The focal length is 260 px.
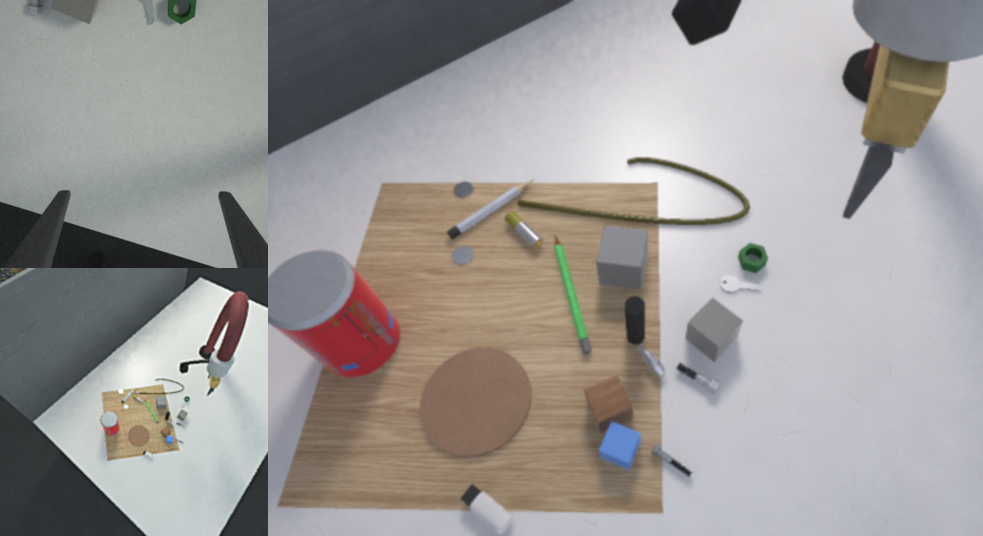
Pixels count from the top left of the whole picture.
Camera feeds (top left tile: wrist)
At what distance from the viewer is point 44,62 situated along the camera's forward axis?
0.299 m

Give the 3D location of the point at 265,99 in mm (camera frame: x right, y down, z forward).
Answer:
(165, -43, 321)

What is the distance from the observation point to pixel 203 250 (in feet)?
1.789

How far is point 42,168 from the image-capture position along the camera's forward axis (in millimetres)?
407

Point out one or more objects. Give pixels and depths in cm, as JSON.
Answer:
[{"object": "nut", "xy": [188, 13], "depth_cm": 25.3}]

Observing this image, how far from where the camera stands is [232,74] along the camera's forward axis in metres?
0.302

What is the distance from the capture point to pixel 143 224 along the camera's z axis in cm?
49.2

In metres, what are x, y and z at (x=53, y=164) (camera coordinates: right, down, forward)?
(-0.123, 0.046, 0.400)

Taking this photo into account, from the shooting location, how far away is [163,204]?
1.489 feet

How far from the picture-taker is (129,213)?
47.3 cm

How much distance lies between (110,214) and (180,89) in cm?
27.7

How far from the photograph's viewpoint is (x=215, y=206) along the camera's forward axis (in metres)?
0.455
